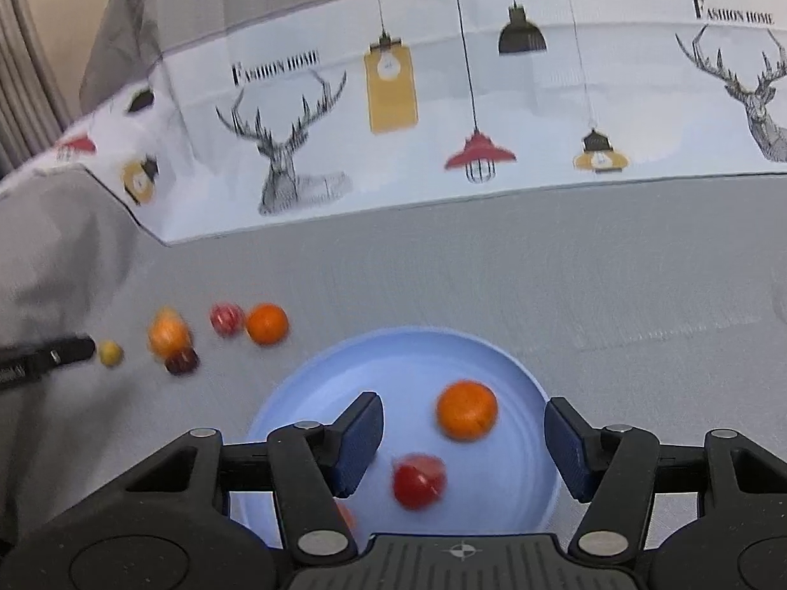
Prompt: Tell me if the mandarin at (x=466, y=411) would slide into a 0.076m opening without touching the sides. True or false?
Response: True

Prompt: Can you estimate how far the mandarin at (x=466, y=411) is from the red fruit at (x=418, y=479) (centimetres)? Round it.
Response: 5cm

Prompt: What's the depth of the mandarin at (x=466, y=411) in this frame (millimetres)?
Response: 280mm

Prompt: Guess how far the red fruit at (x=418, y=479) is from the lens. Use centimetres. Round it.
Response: 25cm

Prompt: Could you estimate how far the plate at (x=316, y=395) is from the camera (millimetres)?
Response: 323mm

